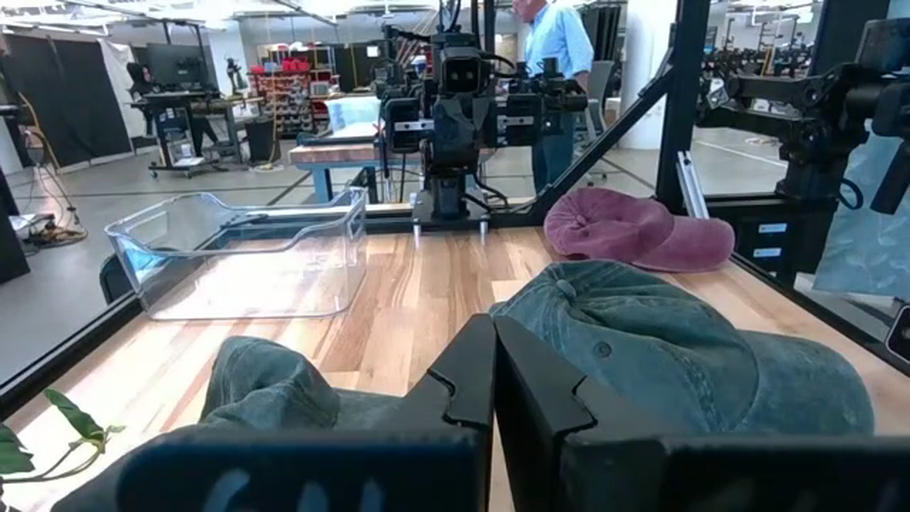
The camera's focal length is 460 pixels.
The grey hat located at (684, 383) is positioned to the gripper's right.
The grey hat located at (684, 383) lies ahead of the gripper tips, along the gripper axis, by 14.9cm.
